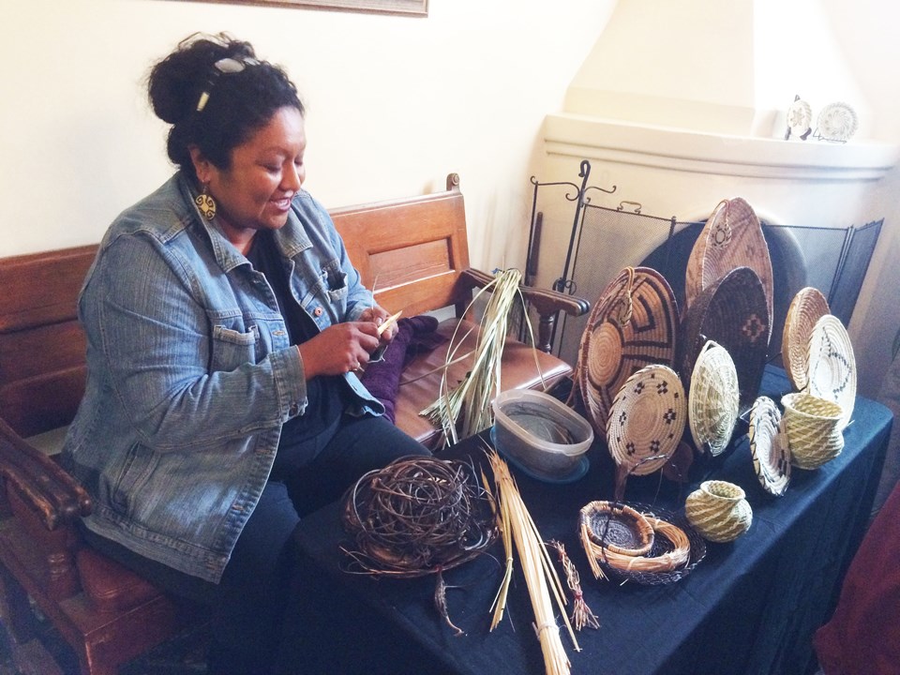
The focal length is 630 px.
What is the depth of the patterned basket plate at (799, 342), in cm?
148.6
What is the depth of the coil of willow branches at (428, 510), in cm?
89.5
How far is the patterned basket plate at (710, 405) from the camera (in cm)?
115.7
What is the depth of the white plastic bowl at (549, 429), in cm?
121.6
